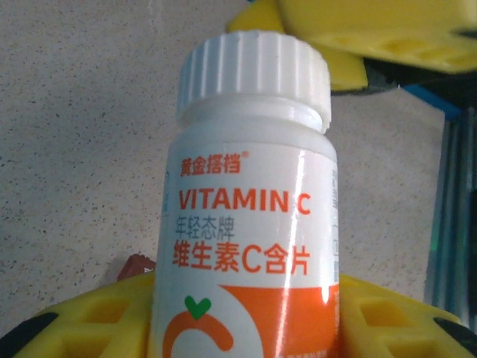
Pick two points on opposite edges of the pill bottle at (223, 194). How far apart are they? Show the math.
Physical size ≈ 4.0 cm
Opposite edges: (163, 194), (337, 194)
Size in the image = 337 - 163 = 174 px
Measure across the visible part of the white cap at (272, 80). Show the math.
Physical size ≈ 3.7 cm
Opposite edges: (180, 75), (329, 84)
Size in the image = √((329 - 180)² + (84 - 75)²) = 149 px
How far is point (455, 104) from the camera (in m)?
0.562
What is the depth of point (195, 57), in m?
0.069
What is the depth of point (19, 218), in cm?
25.6
